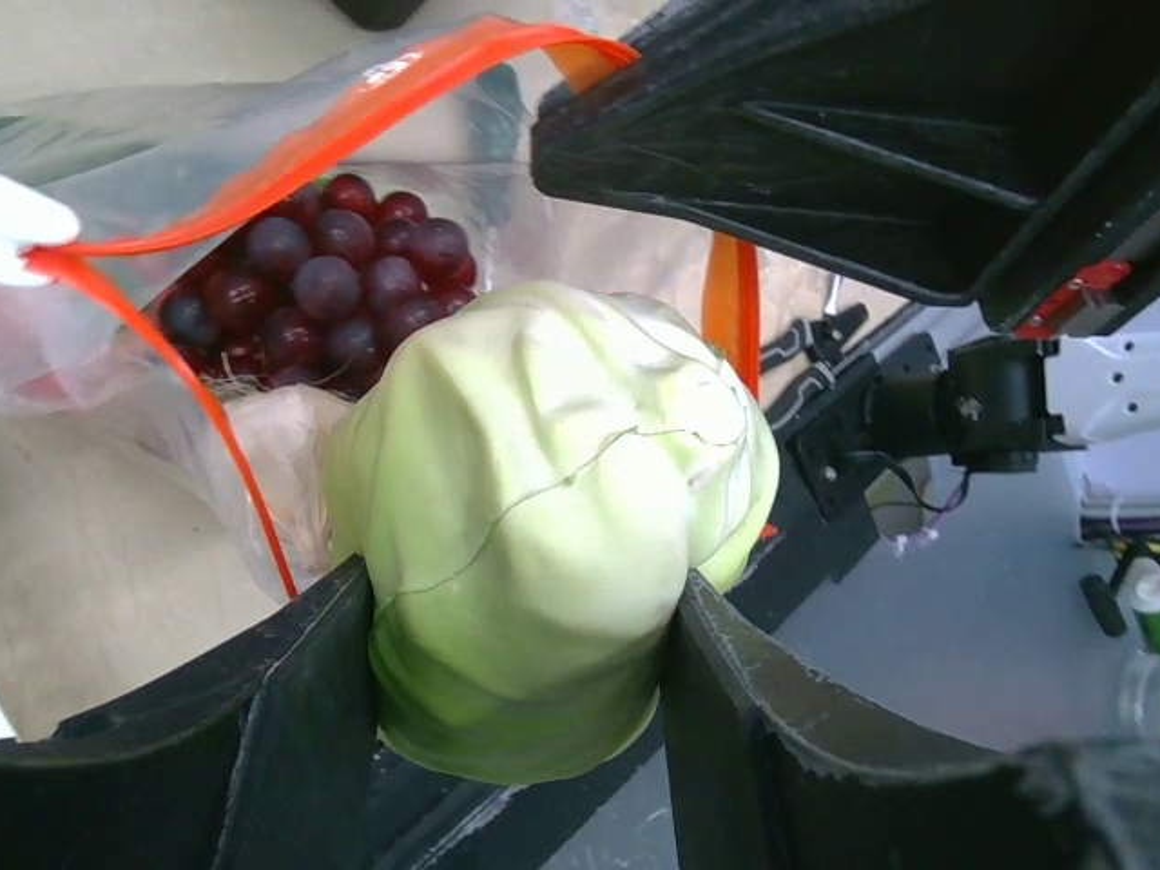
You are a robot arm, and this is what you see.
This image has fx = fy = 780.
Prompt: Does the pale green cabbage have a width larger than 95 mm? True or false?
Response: false

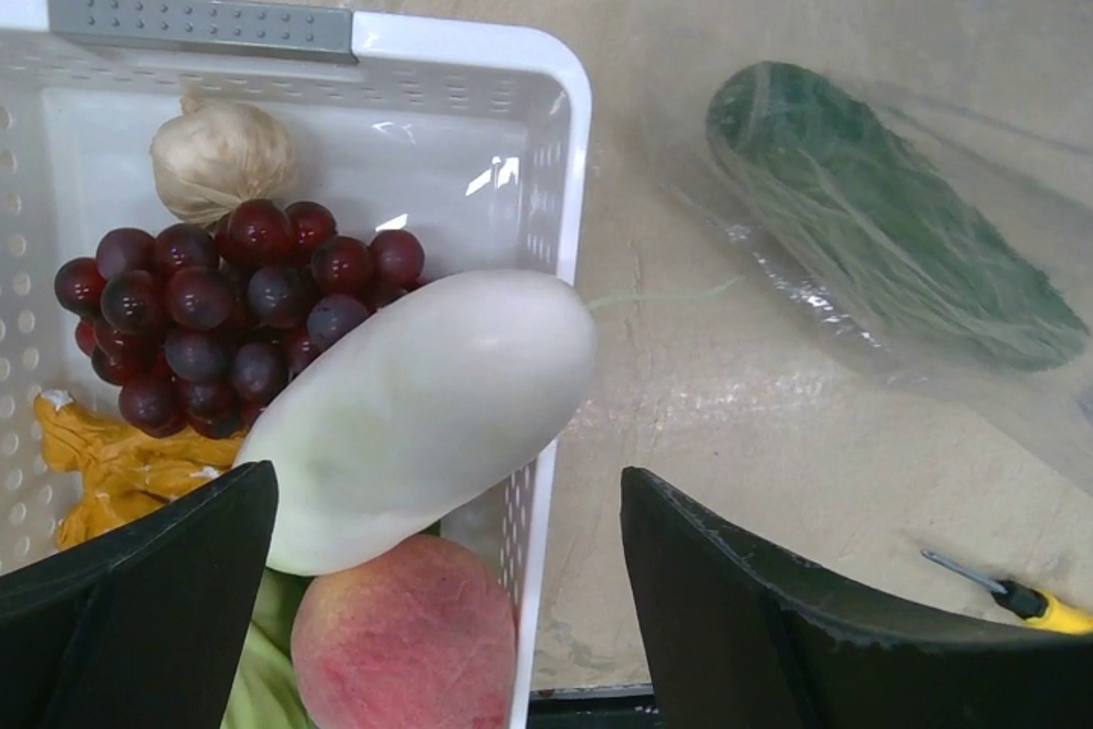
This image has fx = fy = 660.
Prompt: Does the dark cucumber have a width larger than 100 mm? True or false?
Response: false

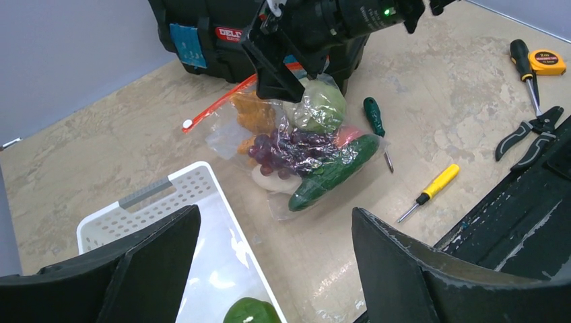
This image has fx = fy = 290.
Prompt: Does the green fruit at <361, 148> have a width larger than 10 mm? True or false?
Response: true

